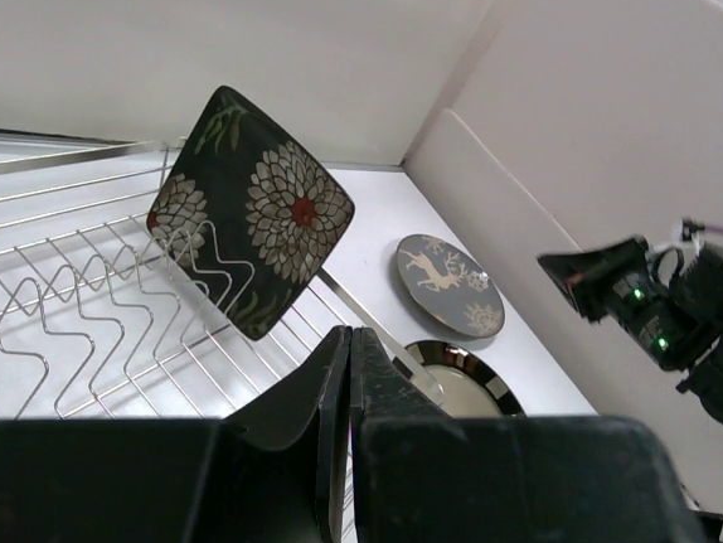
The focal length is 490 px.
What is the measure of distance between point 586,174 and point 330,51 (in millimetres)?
456

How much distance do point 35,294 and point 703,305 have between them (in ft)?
1.993

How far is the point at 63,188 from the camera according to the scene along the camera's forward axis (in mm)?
551

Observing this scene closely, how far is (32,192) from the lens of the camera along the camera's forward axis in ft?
1.726

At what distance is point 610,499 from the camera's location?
0.099 ft

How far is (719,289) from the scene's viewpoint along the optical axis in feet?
1.376

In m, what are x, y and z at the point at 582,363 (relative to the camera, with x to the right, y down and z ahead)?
(0.387, 0.161, 0.848)

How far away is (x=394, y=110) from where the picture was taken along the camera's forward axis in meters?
0.923

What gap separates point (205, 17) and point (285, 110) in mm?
200

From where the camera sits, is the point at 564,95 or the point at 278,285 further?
the point at 564,95

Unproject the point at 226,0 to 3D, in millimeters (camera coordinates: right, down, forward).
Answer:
(-163, -327, 598)

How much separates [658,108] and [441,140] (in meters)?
0.396

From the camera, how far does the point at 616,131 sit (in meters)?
0.767

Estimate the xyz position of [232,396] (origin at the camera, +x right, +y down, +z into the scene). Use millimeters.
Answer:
(-126, 122, 479)

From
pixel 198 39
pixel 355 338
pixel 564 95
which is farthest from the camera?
pixel 564 95

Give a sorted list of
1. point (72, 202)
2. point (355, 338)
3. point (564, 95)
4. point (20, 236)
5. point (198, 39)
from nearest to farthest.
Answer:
1. point (355, 338)
2. point (20, 236)
3. point (72, 202)
4. point (198, 39)
5. point (564, 95)

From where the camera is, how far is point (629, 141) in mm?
756

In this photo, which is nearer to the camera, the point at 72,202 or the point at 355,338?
the point at 355,338

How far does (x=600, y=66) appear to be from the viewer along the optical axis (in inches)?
30.41

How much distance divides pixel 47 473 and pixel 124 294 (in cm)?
52.0

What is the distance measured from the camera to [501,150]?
910mm

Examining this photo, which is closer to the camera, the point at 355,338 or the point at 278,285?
the point at 355,338

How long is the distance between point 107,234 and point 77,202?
0.054 meters
